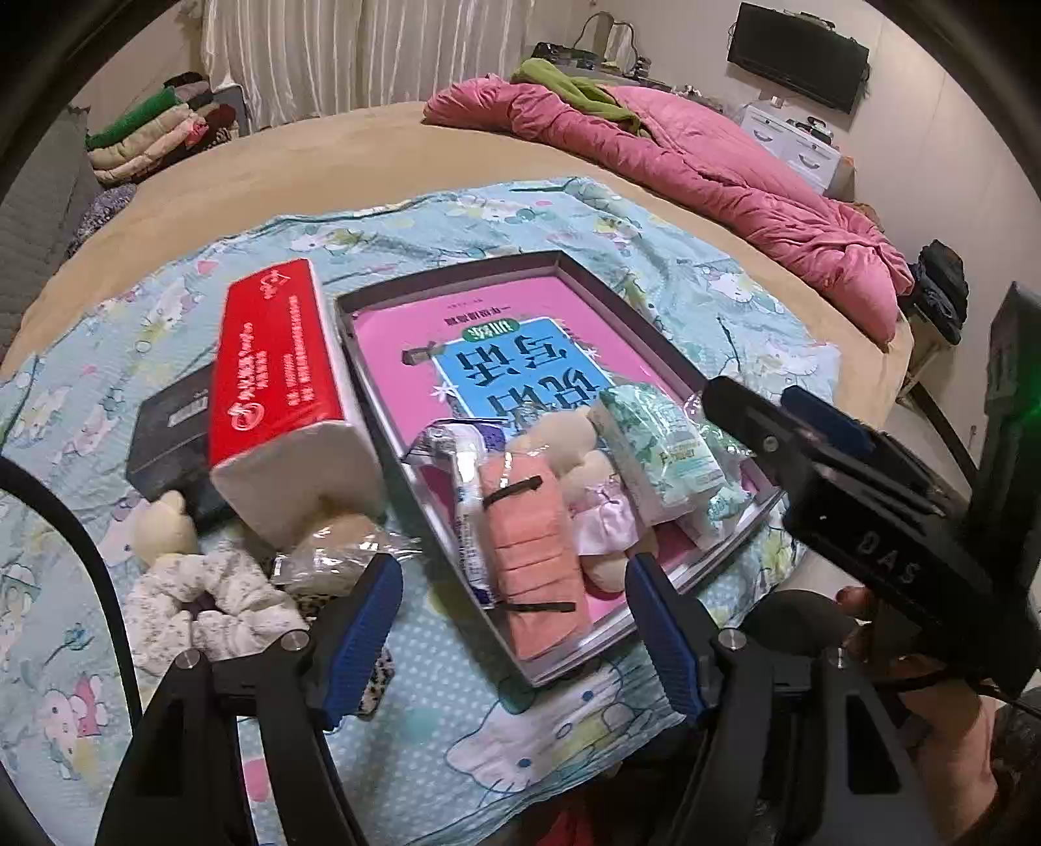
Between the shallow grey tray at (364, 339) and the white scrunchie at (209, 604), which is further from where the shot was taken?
That's the shallow grey tray.
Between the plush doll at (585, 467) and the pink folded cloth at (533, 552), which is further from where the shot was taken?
That's the plush doll.
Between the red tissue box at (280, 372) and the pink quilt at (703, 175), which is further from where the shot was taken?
That's the pink quilt.
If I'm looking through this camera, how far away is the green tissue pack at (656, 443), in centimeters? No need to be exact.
Its depth is about 19 centimeters.
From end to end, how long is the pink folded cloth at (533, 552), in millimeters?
I'd guess 91 millimeters.
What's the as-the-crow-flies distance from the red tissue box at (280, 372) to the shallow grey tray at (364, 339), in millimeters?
Around 131 millimeters, point to point.
